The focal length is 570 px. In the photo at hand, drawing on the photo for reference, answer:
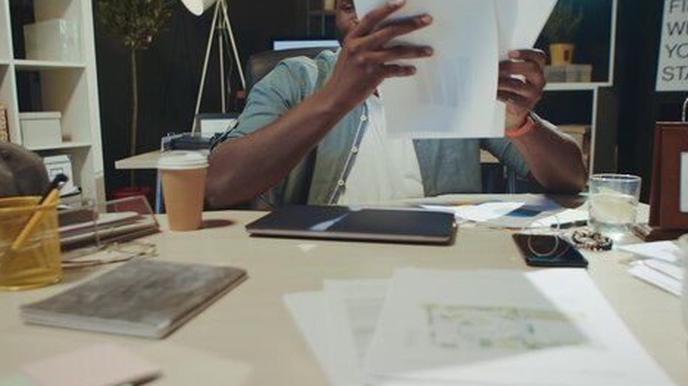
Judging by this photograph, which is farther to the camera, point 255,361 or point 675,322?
point 675,322

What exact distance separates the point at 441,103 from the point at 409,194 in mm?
630

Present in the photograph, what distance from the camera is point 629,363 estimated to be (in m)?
0.49

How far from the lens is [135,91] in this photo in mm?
3259

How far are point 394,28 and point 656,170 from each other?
18.9 inches

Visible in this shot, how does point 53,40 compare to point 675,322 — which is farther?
point 53,40

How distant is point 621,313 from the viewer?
619 millimetres

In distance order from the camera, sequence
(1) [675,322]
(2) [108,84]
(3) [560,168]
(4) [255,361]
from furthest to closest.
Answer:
(2) [108,84] → (3) [560,168] → (1) [675,322] → (4) [255,361]

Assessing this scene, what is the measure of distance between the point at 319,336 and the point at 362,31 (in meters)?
0.63

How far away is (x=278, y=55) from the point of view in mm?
2021

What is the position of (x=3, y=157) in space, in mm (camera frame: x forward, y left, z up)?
(987, 598, 62)

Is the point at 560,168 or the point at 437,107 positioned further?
the point at 560,168

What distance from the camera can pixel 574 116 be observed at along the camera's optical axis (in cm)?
389

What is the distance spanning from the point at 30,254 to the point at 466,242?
2.07ft

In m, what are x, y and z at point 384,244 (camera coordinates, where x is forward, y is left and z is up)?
(0.90, -0.06, -0.08)

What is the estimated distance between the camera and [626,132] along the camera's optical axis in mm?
3820

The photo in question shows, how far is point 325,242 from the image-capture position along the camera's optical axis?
91 centimetres

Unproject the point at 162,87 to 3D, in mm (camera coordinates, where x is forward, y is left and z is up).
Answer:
(3770, 1209, 704)

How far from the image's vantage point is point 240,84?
170 inches

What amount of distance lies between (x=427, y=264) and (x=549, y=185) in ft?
2.58

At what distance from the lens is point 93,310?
0.59 meters

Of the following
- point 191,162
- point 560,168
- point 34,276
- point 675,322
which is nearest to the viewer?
point 675,322

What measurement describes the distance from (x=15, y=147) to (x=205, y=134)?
1.66 meters
